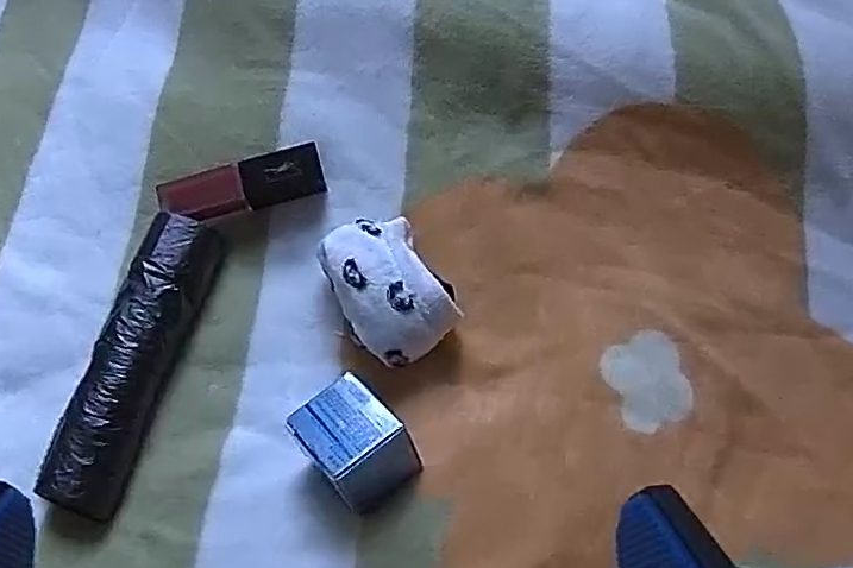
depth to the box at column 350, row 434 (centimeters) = 27.6
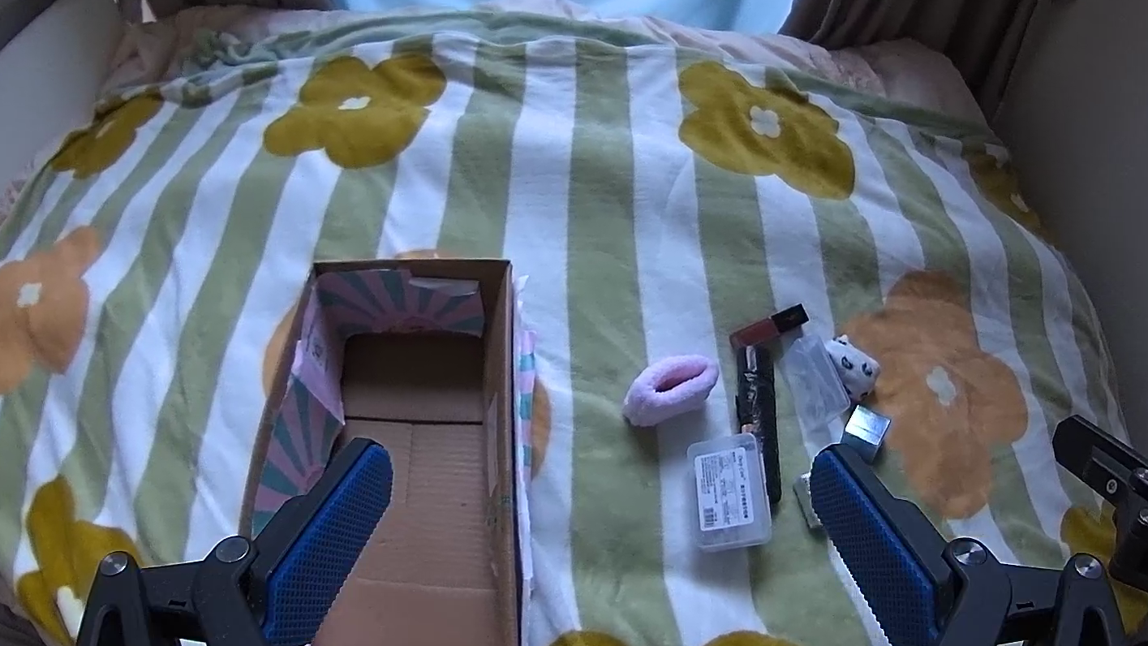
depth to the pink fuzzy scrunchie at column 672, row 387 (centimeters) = 39.2
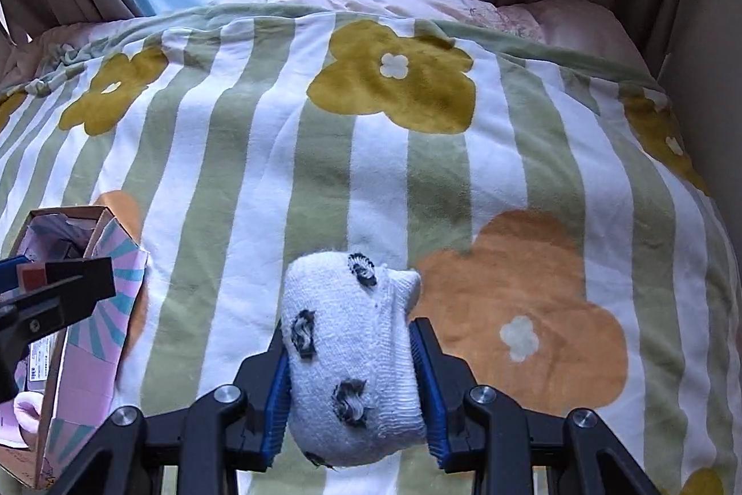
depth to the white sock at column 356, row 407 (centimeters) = 8.2
